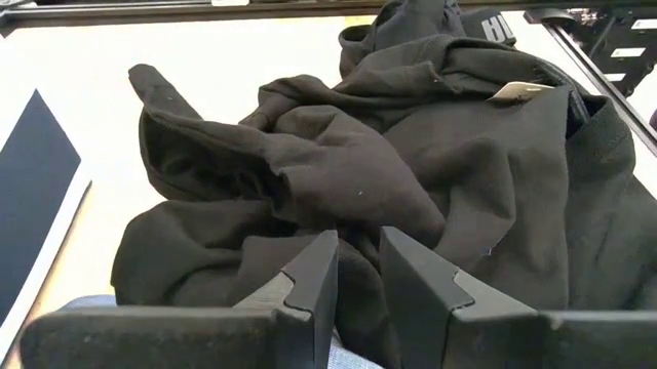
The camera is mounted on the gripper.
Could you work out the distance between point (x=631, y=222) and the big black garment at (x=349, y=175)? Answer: 22.3cm
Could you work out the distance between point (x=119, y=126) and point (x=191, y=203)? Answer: 22.8cm
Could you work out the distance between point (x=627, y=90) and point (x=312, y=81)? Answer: 59.1cm
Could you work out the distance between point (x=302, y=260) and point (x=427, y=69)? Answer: 20.1cm
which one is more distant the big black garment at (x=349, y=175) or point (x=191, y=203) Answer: Point (x=191, y=203)
